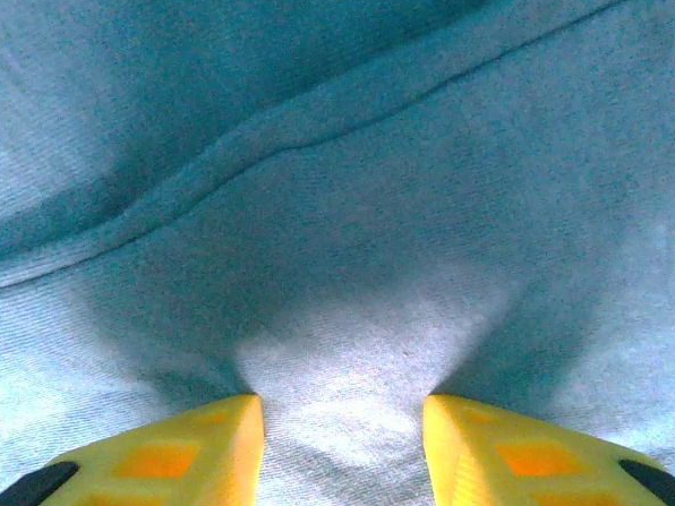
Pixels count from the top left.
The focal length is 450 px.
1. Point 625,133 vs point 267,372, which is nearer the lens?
point 625,133
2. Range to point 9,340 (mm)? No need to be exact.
85
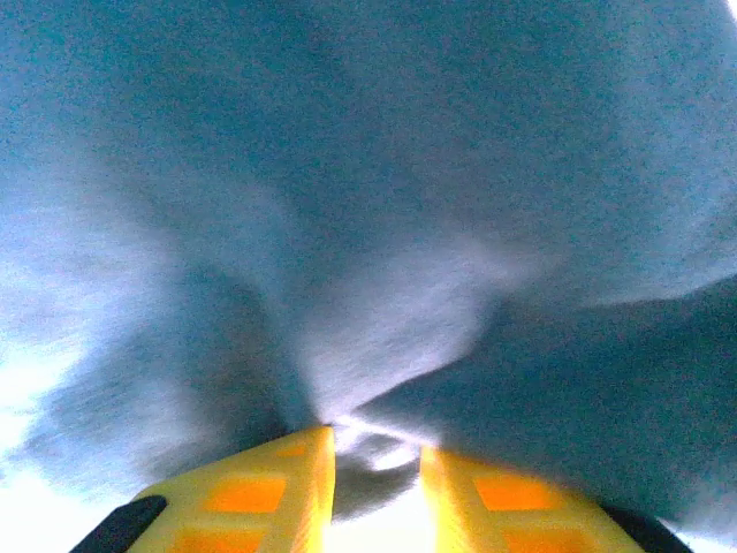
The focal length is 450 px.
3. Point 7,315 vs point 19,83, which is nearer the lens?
point 19,83
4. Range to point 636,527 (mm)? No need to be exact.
55
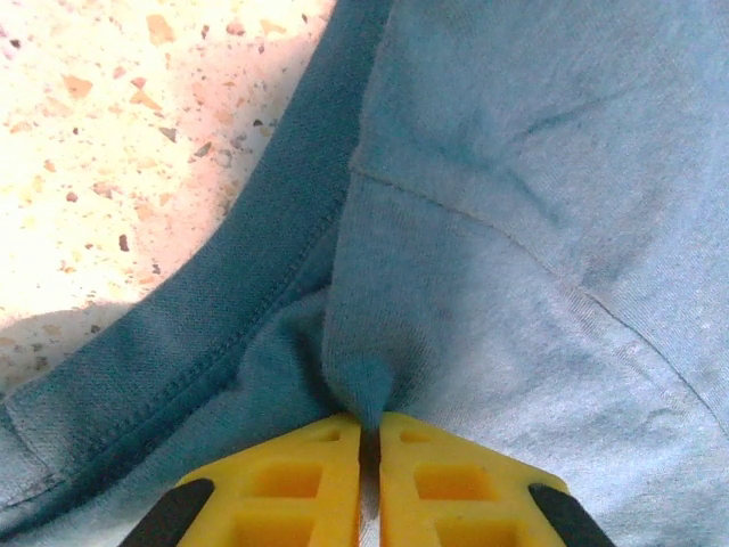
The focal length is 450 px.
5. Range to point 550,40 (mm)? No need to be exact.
87
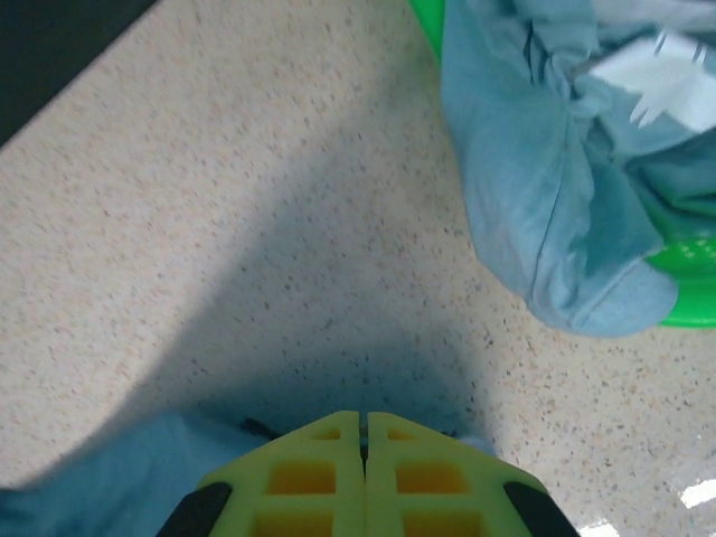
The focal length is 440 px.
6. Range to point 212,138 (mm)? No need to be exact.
320
